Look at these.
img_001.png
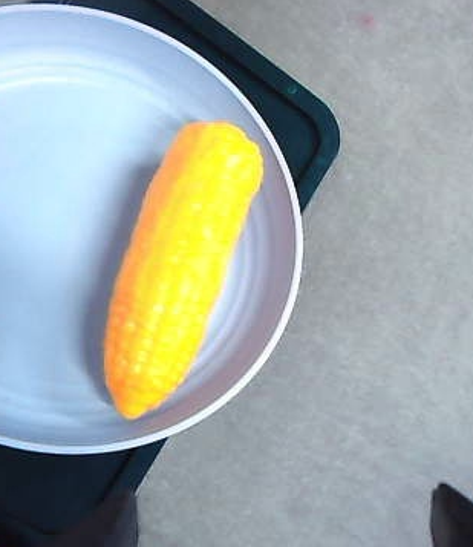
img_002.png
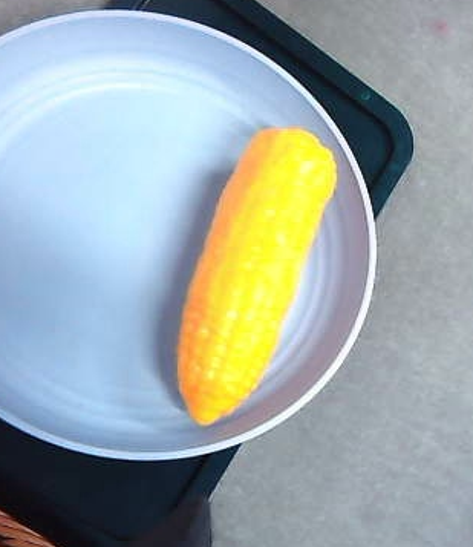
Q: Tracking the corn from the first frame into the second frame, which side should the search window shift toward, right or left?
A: Right.
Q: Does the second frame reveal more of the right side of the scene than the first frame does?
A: No.
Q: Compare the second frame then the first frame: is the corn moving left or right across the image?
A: Left.
